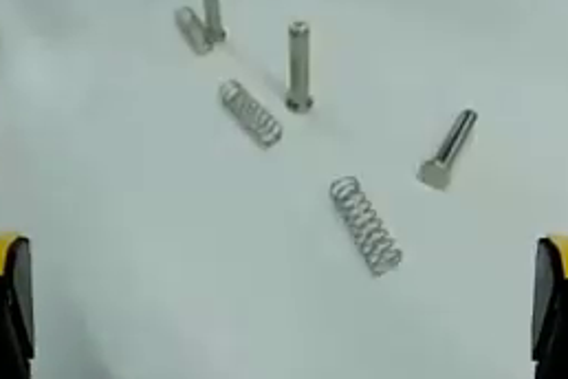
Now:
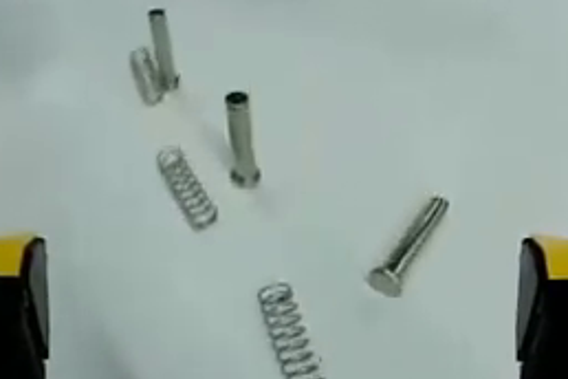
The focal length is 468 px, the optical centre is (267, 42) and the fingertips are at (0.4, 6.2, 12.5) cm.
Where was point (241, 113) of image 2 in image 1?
[301, 44]
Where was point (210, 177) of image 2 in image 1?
[270, 103]
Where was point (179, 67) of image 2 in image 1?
[222, 24]
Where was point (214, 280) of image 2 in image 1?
[286, 186]
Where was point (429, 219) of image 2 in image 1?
[463, 124]
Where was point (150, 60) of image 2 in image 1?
[197, 16]
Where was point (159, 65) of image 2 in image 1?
[207, 19]
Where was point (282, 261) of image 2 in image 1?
[344, 165]
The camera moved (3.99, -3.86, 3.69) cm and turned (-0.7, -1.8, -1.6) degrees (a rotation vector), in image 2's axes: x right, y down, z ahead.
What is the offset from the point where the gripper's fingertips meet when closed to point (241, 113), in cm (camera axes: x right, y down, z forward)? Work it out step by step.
In image 1: (301, 44)
Lens distortion: small
With the camera's turn undone = (301, 44) rotated by (0.7, 1.8, 1.6) degrees = (316, 39)
Shift in x = 316 − 241 = 75 px
Pixels from centre = 316 − 267 = 49 px
Depth = (focal length × move right − pixels from centre × move ahead) / shift = (468 × 3.99 − 49 × 3.69) / 75 = (1867.32 − 180.81) / 75 = 1686.51 / 75 = 22.5 cm
Right of the camera = (x − centre x) × depth / focal length = (241 − 267) × 22.5 / 468 = -1.2 cm
Down from the camera = (y − centre y) × depth / focal length = (113 − 42) × 22.5 / 468 = 3.4 cm
Offset = (right, down, depth) − fingertips = (-1.2, 3.4, 22.5) − (0.4, 6.2, 12.5) = (-1.6, -2.8, 10.0) cm
Would closing now pinch that exact spot? no
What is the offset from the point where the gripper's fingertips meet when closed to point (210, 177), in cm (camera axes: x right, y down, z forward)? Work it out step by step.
In image 1: (270, 103)
Lens distortion: small
With the camera's turn undone = (270, 103) rotated by (0.7, 1.8, 1.6) degrees = (283, 97)
Shift in y = 97 − 177 = -80 px
Pixels from centre = 97 − 42 = 55 px
Depth = (focal length × move down − pixels from centre × move ahead) / shift = (468 × (-3.86) − 55 × 3.69) / (-80) = (-1806.48 − 202.95) / (-80) = -2009.43 / (-80) = 25.1 cm
Right of the camera ≈ -3.2 cm
Down from the camera ≈ 7.5 cm
Offset = (right, down, depth) − fingertips = (-3.2, 7.5, 25.1) − (0.4, 6.2, 12.5) = (-3.6, 1.3, 12.6) cm
Would closing now pinch that exact spot? no
